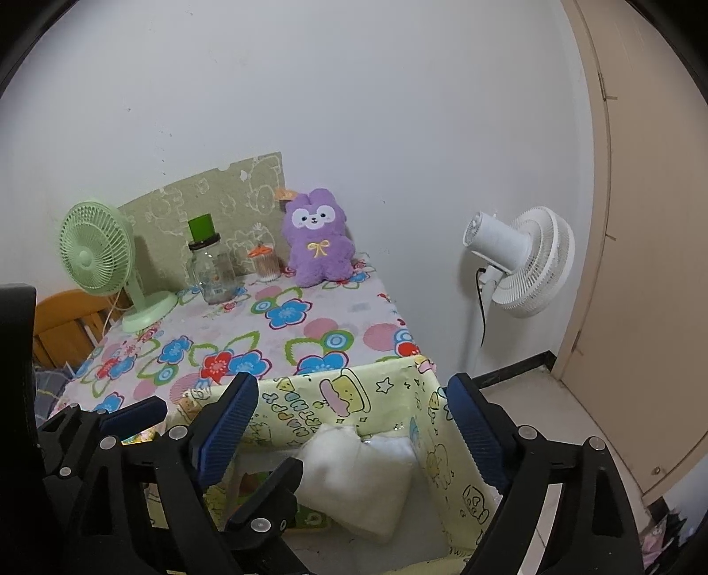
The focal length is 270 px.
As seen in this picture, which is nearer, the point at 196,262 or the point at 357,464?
the point at 357,464

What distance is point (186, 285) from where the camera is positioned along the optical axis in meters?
0.65

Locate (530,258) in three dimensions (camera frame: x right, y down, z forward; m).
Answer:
(0.404, -0.101, 0.518)

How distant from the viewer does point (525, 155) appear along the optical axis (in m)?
0.60

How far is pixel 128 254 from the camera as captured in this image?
0.41 m

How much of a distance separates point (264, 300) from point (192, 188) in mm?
348

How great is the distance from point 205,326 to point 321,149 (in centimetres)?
45.6

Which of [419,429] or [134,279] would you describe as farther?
[134,279]

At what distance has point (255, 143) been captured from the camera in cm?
52.0

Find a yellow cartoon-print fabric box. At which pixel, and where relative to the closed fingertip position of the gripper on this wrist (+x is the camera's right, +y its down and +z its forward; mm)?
(354, 380), offset (1, 19, 63)

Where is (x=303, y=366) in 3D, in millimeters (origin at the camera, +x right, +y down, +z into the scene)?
(-63, 81, 345)

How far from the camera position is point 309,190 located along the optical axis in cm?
59.6

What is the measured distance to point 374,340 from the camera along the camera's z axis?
0.37 m

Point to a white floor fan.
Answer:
(517,261)

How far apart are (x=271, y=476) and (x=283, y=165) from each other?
0.62 m

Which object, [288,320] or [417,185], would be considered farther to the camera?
[417,185]

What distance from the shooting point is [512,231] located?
537 millimetres

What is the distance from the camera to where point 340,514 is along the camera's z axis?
5.64 inches

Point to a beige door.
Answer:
(654, 265)

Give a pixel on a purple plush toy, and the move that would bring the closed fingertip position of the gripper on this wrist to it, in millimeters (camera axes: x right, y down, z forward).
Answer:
[318, 238], offset (-66, -165, 399)

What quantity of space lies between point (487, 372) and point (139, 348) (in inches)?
46.65
